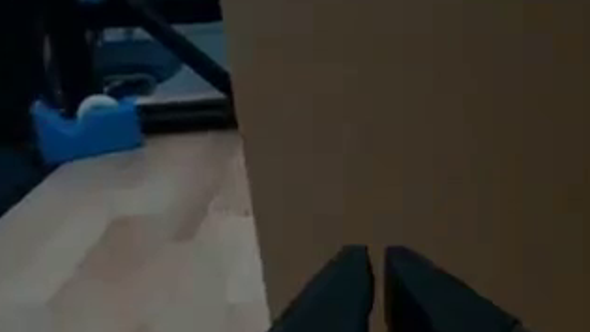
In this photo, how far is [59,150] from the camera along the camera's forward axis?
760mm

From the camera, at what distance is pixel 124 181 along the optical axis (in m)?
0.687

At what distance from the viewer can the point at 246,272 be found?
0.465 metres

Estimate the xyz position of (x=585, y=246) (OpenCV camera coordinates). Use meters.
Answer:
(0.075, 0.021, 0.154)

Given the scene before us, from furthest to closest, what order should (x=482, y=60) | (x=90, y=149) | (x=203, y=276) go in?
(x=90, y=149) > (x=203, y=276) > (x=482, y=60)

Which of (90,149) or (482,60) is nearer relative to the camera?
(482,60)

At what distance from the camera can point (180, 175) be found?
0.681m

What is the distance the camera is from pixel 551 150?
14.9 cm

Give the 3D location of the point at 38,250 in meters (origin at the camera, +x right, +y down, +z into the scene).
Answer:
(-0.226, 0.074, 0.542)

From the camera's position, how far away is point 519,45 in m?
0.144

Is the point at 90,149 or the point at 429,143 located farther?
the point at 90,149

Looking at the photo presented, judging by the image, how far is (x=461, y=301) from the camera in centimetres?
7.9

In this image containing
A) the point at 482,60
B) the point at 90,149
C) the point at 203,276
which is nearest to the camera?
the point at 482,60

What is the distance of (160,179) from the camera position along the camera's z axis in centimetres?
68.2

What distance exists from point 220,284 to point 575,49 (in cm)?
35.5

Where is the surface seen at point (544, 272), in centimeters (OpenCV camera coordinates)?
(6.6, 2.8, 15.8)

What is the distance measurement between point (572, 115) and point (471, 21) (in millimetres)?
34

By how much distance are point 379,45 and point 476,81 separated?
0.084 ft

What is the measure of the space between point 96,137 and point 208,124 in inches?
5.95

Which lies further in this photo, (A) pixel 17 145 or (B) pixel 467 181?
(A) pixel 17 145

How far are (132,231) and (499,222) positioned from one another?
0.451 meters

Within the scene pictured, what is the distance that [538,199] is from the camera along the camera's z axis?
0.153 meters

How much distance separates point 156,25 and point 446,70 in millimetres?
654
